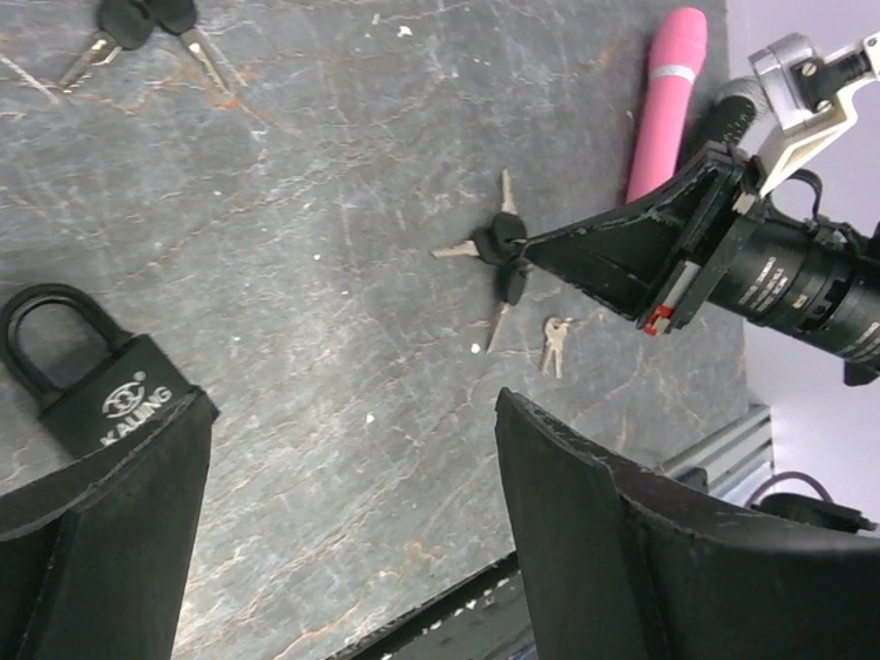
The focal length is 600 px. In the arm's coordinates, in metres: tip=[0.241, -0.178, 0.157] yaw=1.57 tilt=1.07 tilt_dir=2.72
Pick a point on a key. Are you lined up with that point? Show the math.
Key: at (128, 35)
Going straight down, the gripper lands at: (155, 385)
Error right in the picture ≈ -0.019 m
Error up in the picture ≈ 0.151 m
Picture right, in the arm's axes = (cos(yaw), sin(yaw)) = (cos(1.57), sin(1.57)) = (0.001, 1.000)
Picture up, in the arm's axes = (-sin(yaw), cos(yaw)) = (-1.000, 0.001)
Move = error right × picture right + error up × picture up = -0.019 × (0.001, 1.000) + 0.151 × (-1.000, 0.001) = (-0.151, -0.019) m
New position = tip + move = (0.241, -0.178) + (-0.151, -0.019) = (0.090, -0.197) m
Distance to move = √((-0.151)² + (-0.019)²) = 0.152 m
Lined up (within 0.02 m)? 0.152 ≥ 0.02, so no
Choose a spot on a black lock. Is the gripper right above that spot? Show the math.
Black lock: at (96, 411)
Going straight down, the gripper lands at: (155, 385)
Error right in the picture ≈ -0.031 m
Error up in the picture ≈ -0.008 m
Picture right, in the arm's axes = (cos(yaw), sin(yaw)) = (cos(1.57), sin(1.57)) = (0.001, 1.000)
Picture up, in the arm's axes = (-sin(yaw), cos(yaw)) = (-1.000, 0.001)
Move = error right × picture right + error up × picture up = -0.031 × (0.001, 1.000) + (-0.008) × (-1.000, 0.001) = (0.008, -0.031) m
New position = tip + move = (0.241, -0.178) + (0.008, -0.031) = (0.249, -0.209) m
Distance to move = √(0.008² + (-0.031)²) = 0.032 m
Lined up (within 0.02 m)? 0.032 ≥ 0.02, so no
